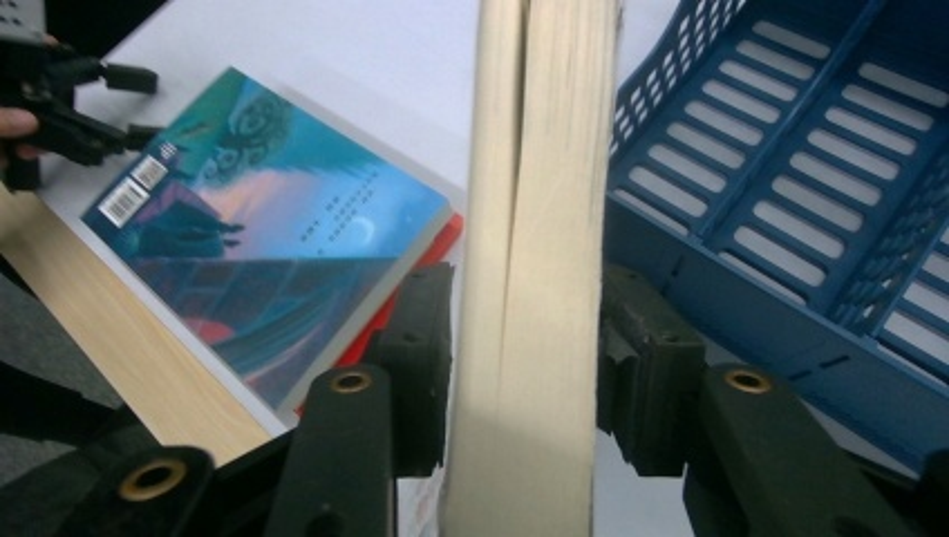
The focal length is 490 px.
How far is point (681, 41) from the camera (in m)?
0.31
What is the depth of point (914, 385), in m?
0.20
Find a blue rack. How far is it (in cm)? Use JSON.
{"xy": [780, 186], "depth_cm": 33.1}
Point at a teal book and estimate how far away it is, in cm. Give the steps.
Pixel: (267, 224)
Opposite edges: (186, 323), (332, 131)
Size in the image = √((332 - 186)² + (323 - 131)²) = 241 px
Real size ≈ 16.7 cm
Depth = focal length × real size / size in the image = 490 × 16.7 / 241 = 34.0 cm
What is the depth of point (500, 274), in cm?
7.3
